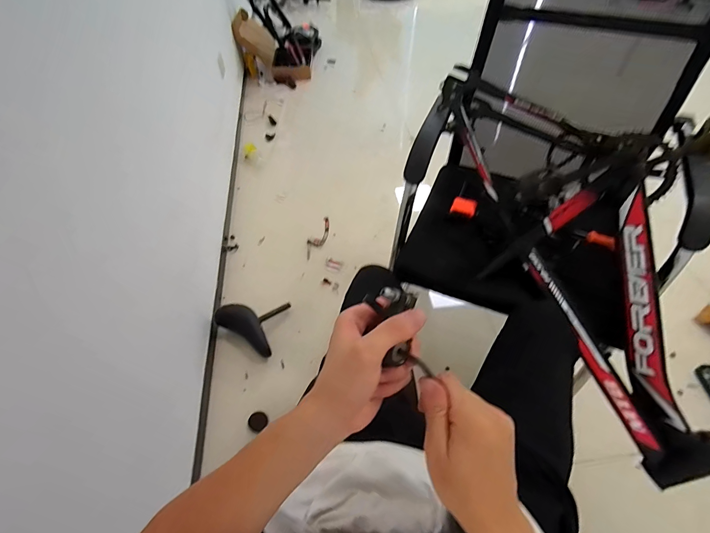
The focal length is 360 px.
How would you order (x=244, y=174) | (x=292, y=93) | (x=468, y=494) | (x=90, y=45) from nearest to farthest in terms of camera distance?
(x=468, y=494)
(x=90, y=45)
(x=244, y=174)
(x=292, y=93)

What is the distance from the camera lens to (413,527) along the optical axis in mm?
342

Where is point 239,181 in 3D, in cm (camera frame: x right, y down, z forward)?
(-54.5, -39.8, 168.7)

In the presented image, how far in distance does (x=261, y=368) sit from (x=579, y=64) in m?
1.339

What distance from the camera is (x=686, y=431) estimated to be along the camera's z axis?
0.586 m

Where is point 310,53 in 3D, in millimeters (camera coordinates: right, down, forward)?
(-305, -1444, 2477)

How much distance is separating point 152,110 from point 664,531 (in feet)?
6.020

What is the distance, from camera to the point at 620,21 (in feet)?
3.307

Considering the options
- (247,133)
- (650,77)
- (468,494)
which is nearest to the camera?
(468,494)

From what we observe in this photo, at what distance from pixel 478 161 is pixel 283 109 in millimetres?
1672

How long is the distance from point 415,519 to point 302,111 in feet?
7.024

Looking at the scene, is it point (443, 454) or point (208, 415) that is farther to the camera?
point (208, 415)

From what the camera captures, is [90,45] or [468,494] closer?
[468,494]

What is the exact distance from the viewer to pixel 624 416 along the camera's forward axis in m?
0.631

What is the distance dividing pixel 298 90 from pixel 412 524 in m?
2.360

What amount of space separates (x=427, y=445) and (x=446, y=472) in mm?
24

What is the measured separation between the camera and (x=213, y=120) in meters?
1.563

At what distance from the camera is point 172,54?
1.356 meters

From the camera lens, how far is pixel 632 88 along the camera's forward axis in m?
1.098

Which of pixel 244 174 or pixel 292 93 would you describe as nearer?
pixel 244 174

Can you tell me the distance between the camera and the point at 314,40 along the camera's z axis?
250.8 centimetres

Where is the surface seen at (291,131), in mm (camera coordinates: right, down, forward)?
(-350, -731, 1970)

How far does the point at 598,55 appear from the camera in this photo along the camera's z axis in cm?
108.7
